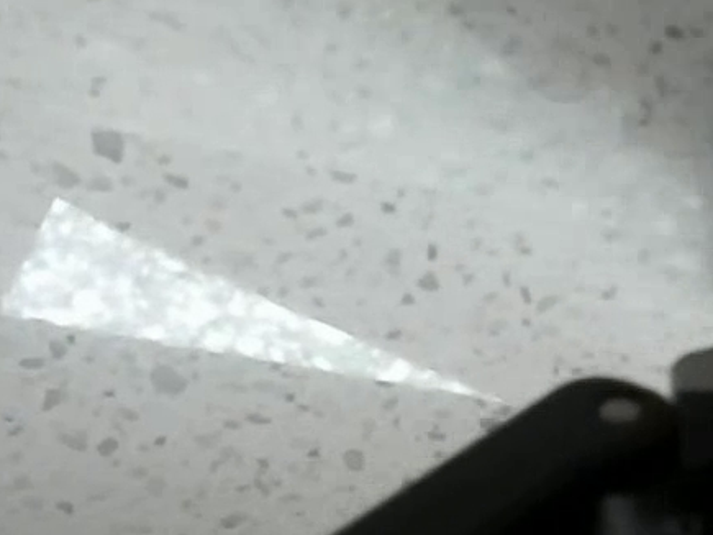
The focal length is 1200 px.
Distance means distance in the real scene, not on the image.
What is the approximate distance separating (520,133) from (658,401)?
0.05 metres

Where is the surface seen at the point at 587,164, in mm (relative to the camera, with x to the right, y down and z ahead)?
(30, -13, 156)

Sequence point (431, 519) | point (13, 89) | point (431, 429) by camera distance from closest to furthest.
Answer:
point (431, 519)
point (13, 89)
point (431, 429)

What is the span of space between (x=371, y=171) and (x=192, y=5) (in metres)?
0.03

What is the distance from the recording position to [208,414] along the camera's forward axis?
194mm

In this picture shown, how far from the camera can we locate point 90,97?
0.16 meters

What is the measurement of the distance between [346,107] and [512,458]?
5.9cm

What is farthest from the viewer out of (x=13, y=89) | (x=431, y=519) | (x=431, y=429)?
(x=431, y=429)

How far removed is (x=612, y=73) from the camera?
0.480 feet

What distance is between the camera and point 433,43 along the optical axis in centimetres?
14.6

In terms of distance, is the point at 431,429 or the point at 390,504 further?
the point at 431,429

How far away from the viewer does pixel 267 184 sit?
0.16 metres

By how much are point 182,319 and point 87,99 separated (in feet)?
0.12

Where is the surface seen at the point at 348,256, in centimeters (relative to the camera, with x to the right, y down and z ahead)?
(-0.1, -0.2, 17.0)

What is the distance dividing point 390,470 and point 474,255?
0.05 meters

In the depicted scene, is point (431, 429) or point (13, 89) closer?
point (13, 89)

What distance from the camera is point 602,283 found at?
6.66 inches

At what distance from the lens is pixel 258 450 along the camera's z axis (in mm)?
199

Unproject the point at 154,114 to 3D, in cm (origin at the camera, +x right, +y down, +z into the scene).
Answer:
(-2.5, -1.9, 15.8)

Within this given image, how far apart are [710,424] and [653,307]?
0.05 meters

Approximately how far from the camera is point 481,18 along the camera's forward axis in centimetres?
14.4

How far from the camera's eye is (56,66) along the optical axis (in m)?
0.15

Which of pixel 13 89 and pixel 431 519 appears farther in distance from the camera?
pixel 13 89
